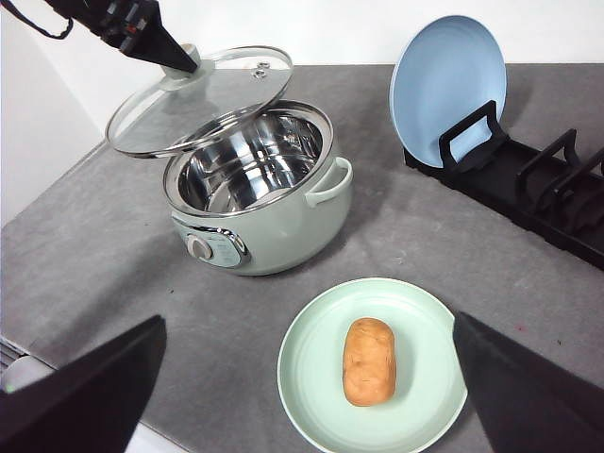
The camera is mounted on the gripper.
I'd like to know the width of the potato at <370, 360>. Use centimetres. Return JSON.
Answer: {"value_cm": 5.1}
